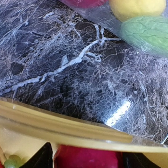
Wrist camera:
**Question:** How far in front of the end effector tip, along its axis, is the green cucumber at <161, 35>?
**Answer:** Roughly 34 mm.

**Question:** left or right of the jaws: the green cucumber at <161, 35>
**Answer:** Easy: right.

